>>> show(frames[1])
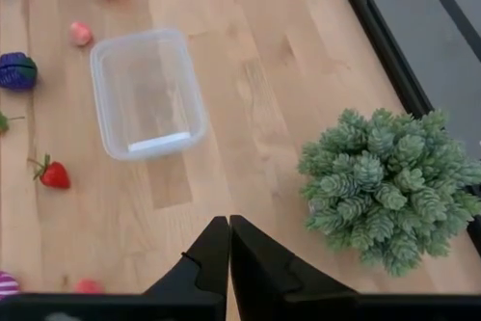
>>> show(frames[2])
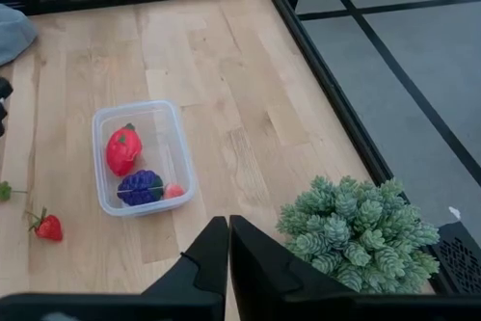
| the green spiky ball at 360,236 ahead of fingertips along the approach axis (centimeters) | 15.8 |
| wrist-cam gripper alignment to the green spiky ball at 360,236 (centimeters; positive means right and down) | [+14.4, +10.1] |
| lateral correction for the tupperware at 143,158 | left |
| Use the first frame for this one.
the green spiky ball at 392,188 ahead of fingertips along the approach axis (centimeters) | 13.2 |
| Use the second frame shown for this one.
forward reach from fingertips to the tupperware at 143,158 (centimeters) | 35.3 |
